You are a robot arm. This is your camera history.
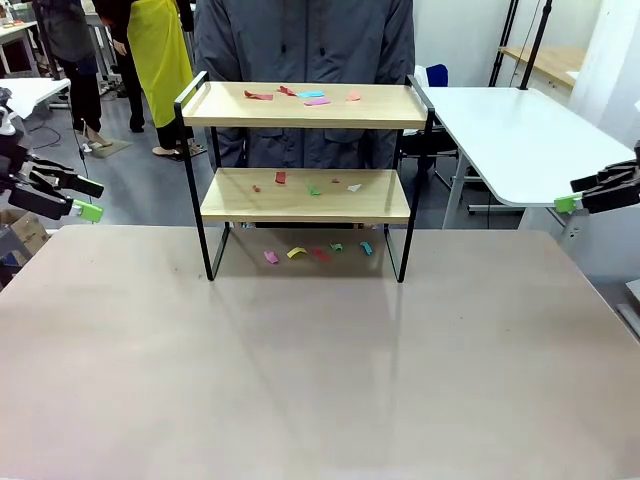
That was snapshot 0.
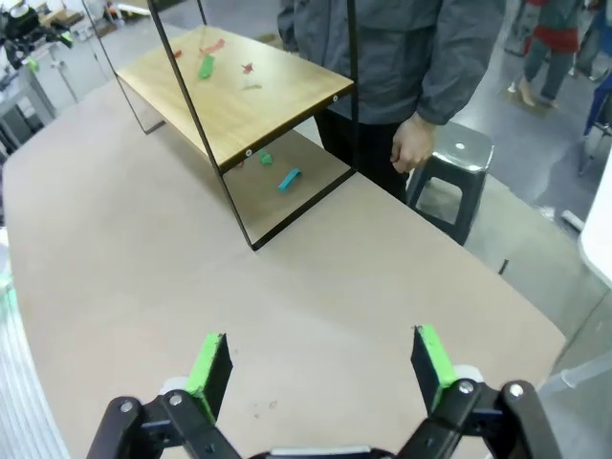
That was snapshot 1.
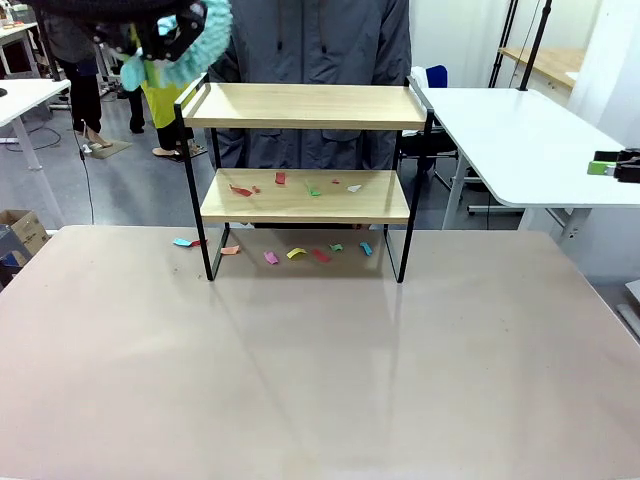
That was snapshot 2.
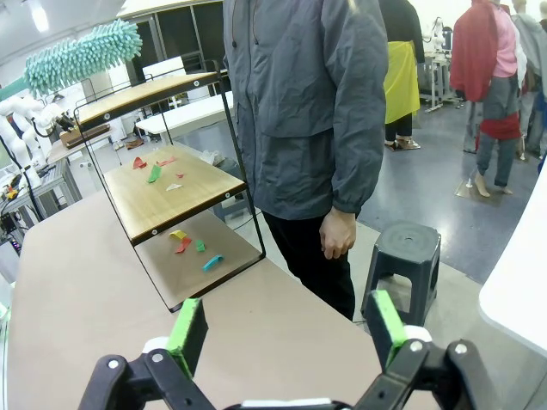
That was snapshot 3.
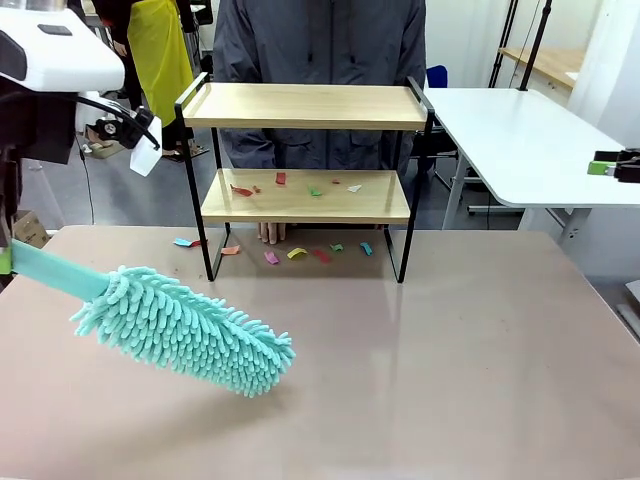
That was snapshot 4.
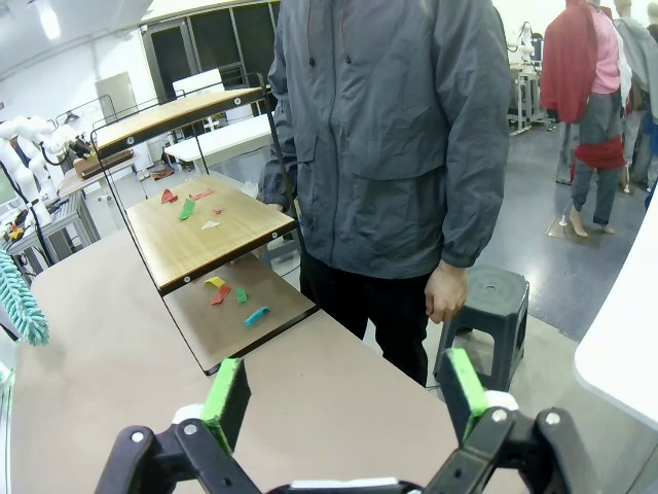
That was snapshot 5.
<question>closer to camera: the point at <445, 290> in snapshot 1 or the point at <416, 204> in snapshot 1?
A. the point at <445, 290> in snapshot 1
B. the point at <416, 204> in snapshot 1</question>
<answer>A.</answer>
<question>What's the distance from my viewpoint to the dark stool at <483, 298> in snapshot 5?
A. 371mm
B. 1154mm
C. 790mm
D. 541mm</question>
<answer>B.</answer>
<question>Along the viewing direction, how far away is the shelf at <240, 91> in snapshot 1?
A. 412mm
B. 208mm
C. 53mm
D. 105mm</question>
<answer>A.</answer>
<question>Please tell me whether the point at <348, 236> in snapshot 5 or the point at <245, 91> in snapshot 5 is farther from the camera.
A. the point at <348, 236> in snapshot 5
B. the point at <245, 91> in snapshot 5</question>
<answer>A.</answer>
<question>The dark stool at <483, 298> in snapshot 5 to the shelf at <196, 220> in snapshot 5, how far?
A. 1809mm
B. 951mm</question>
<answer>B.</answer>
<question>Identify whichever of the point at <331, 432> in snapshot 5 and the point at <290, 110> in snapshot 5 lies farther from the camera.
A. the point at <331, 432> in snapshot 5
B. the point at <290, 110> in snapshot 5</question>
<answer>B.</answer>
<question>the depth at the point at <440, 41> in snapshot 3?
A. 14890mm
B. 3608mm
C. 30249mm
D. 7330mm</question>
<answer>B.</answer>
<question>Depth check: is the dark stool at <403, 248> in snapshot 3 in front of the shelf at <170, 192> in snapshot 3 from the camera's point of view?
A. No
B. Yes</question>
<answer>A.</answer>
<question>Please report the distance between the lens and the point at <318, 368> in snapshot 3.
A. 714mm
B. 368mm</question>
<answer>B.</answer>
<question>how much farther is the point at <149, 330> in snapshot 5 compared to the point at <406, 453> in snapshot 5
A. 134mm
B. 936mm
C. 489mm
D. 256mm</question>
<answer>D.</answer>
